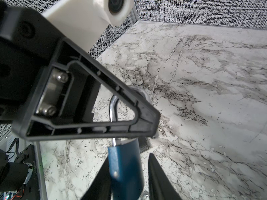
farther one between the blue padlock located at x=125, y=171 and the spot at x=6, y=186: spot at x=6, y=186
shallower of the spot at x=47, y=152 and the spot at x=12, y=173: spot at x=12, y=173
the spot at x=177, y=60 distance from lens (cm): 37.2
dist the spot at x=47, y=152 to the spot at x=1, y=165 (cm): 10.4
